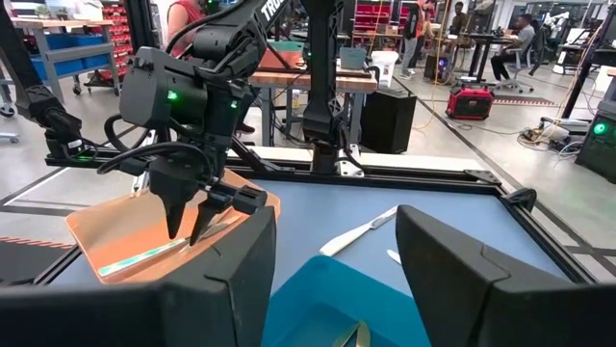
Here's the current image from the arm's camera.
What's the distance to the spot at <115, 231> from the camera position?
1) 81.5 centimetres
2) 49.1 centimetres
2)

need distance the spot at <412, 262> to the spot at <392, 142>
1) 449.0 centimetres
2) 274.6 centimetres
2)

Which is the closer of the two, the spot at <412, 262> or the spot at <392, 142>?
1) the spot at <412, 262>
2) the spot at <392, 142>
1)

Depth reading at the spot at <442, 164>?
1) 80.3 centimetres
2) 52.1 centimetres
1)

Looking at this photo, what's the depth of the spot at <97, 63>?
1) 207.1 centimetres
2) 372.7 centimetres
2)

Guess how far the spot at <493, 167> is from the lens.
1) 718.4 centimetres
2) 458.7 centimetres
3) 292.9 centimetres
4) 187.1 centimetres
3)

